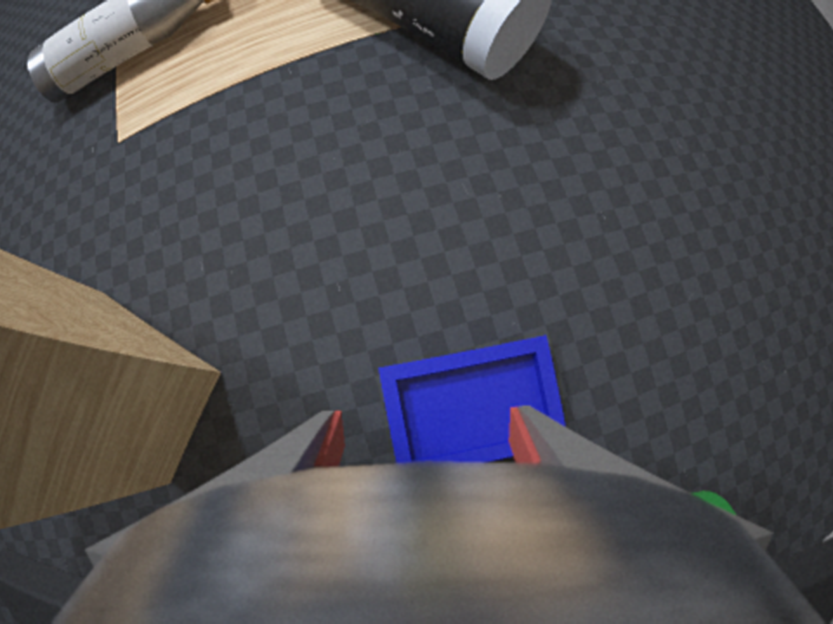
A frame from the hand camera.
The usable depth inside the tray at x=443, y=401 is 0.8 cm.
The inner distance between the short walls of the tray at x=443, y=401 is 6.7 cm.
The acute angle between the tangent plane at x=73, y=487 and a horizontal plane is 90°.
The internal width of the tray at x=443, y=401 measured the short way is 3.9 cm.
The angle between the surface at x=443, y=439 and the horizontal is 0°.
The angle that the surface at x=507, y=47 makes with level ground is 90°.
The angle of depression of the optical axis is 79°.
